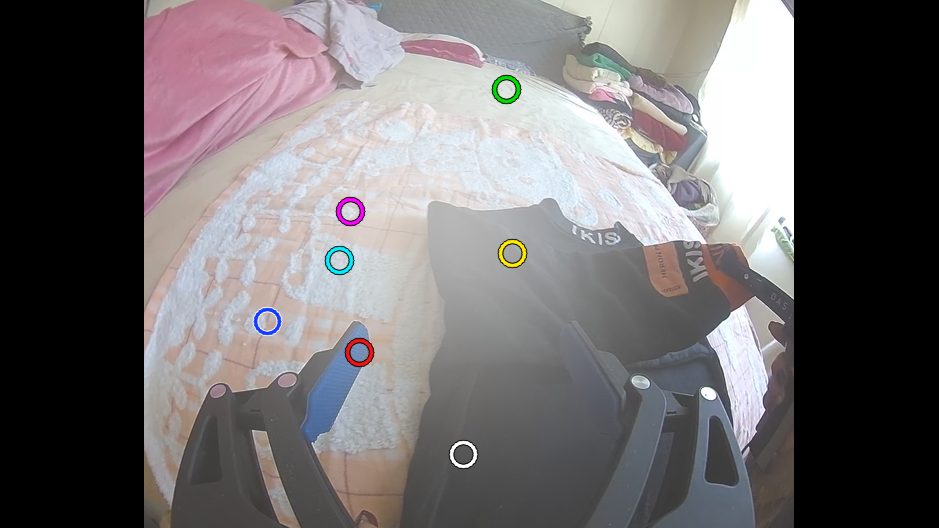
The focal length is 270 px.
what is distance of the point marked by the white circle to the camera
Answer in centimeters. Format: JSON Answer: {"estimate_cm": 13.9}
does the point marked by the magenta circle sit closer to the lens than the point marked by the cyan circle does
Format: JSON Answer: {"estimate": false}
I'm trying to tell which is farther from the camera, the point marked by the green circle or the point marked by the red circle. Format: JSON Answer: {"estimate": "point marked by the green circle"}
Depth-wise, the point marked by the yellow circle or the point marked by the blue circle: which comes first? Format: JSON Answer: {"estimate": "point marked by the blue circle"}
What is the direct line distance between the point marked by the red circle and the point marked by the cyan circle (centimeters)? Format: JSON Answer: {"estimate_cm": 14.1}
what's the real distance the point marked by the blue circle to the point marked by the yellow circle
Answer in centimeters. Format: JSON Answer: {"estimate_cm": 21.6}
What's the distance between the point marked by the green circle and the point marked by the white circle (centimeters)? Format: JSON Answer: {"estimate_cm": 106.6}
